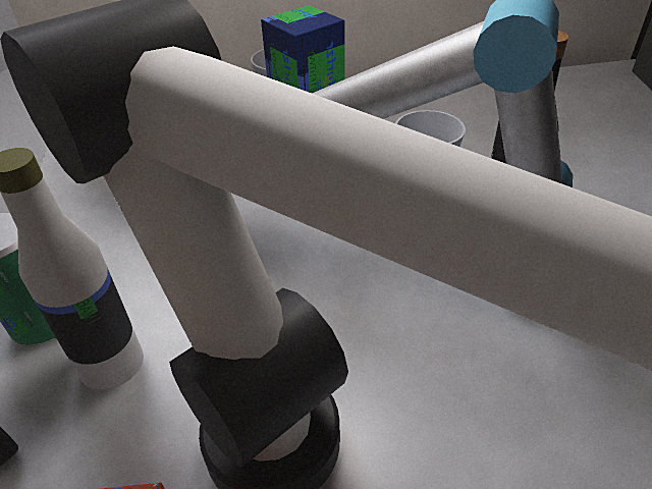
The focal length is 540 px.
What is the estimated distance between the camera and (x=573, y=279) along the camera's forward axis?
8.97 inches

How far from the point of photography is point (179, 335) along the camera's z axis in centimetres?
53.8

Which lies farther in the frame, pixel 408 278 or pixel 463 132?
pixel 463 132

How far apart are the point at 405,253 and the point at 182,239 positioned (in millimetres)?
135

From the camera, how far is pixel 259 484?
39.0 centimetres

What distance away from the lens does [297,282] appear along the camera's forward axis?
0.588 m

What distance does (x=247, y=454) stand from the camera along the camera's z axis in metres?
0.339

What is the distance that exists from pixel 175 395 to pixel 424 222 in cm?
33.8

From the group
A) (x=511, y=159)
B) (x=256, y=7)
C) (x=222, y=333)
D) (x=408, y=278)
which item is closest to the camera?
(x=222, y=333)

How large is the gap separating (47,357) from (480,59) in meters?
0.477

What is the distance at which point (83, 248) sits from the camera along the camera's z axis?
1.347ft

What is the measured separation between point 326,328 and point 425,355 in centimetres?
18.0

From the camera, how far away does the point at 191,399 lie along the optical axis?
0.377m

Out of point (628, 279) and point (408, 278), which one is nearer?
point (628, 279)

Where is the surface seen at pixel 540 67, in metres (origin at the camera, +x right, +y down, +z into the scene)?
(0.159, -0.131, 0.397)

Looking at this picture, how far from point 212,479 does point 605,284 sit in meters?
0.332

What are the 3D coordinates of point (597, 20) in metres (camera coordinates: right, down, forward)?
(0.485, -0.399, 0.957)

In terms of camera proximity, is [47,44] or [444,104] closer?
[47,44]

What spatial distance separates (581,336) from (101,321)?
14.29 inches

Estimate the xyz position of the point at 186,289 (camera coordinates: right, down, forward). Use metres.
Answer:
(-0.085, 0.028, 0.326)

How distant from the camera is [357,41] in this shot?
90.3 cm

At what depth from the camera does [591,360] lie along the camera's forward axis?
0.503m

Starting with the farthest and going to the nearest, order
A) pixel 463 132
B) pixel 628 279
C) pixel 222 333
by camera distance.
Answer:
pixel 463 132, pixel 222 333, pixel 628 279
